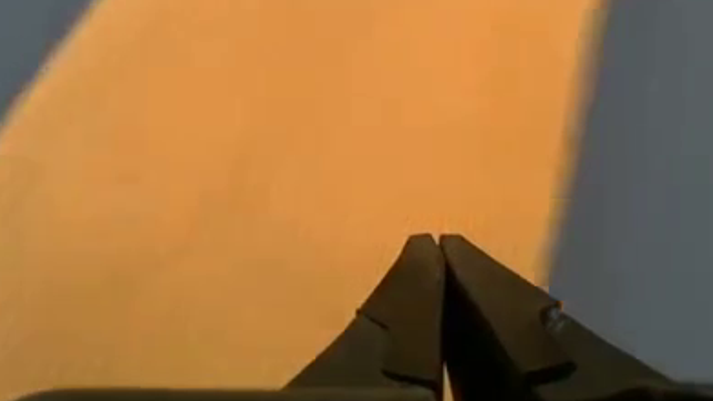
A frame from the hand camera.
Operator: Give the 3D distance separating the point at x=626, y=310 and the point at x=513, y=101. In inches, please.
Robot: Around 2.6 in, point to point.
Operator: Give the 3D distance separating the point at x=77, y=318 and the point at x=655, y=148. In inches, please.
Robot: Around 6.5 in, point to point.
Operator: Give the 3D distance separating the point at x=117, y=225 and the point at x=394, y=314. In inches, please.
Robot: Around 3.5 in, point to point.
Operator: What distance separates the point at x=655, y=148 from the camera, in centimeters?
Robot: It's about 17.6 cm away.
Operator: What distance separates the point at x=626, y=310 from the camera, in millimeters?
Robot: 158 mm, roughly.
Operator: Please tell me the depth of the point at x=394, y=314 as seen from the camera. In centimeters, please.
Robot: 7.4 cm from the camera.
